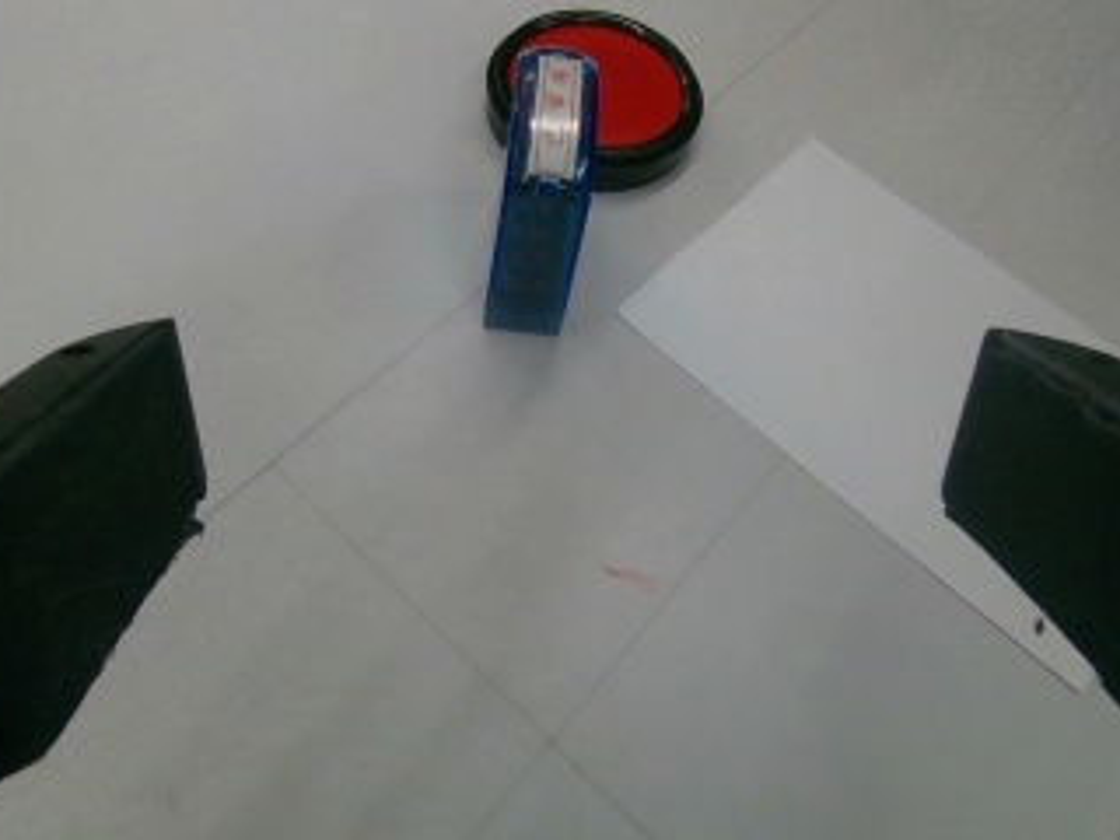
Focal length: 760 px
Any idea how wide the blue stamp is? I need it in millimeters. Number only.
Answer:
19
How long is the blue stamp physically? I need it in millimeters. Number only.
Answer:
69
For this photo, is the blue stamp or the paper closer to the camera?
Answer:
blue stamp
